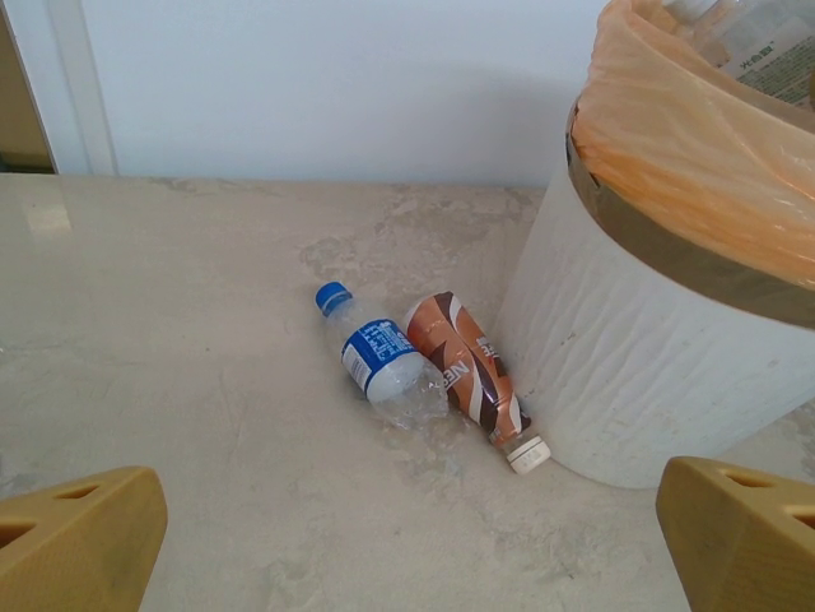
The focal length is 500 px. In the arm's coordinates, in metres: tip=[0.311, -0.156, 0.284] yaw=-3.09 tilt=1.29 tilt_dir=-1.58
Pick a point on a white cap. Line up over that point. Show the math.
White cap: pixel (529, 455)
Going straight down, the gripper lands: below the picture
Offset right in the picture ≈ 0.150 m
Offset up in the picture ≈ 0.157 m
Picture right, in the arm's axes = (cos(yaw), sin(yaw)) = (cos(-3.09), sin(-3.09)) = (-0.999, -0.052)
Picture up, in the arm's axes = (-sin(yaw), cos(yaw)) = (0.052, -0.999)
Move = offset right · picture right + offset up · picture up = 0.150 · (-0.999, -0.052) + 0.157 · (0.052, -0.999) = (-0.142, -0.165) m
Goal = tip + move = (0.311, -0.156) + (-0.142, -0.165) = (0.169, -0.321) m
Distance to move = √((-0.142)² + (-0.165)²) = 0.218 m
Lined up already (within 0.02 m)? 0.218 ≥ 0.02, so no
